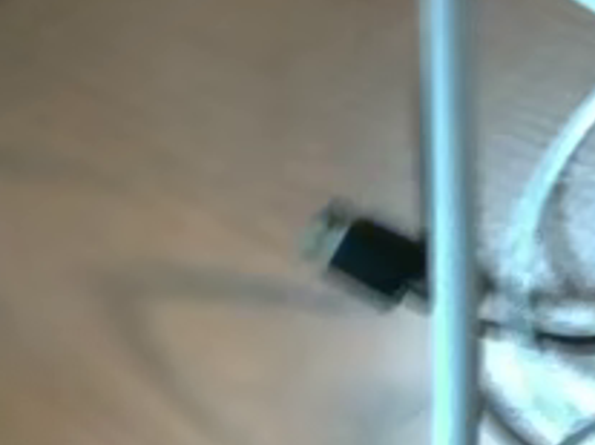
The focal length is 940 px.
<question>Measure the point at <490, 400> to the point at <116, 279>, straight line. Give it in centimeters. Use a full sentence.</question>
<answer>Between the point at <490, 400> and the point at <116, 279>, the distance is 13.3 cm.</answer>
<question>Tell me the distance from the viewpoint to the point at <472, 12>. Give it in centimeters. Use a full sentence.</question>
<answer>The distance between the lens and the point at <472, 12> is 21.5 cm.</answer>
<question>Tell me the distance from the viewpoint to the point at <369, 50>. Give it in centimeters. Use a full sentence.</question>
<answer>Along the camera's viewing axis, the point at <369, 50> is 23.4 cm out.</answer>
<question>Distance of the point at <116, 279> from the lens? Give it in centimeters. Use a full sentence.</question>
<answer>The point at <116, 279> sits 31.0 cm from the camera.</answer>
<question>how far is it the point at <369, 50> to the point at <208, 420>
Give it in centimeters. Use a full sentence.</question>
<answer>From the point at <369, 50> to the point at <208, 420> it is 13.3 cm.</answer>
<question>The point at <208, 420> is how far from the camera? Give it in centimeters. Use a full sentence.</question>
<answer>The point at <208, 420> is at a depth of 30.1 cm.</answer>
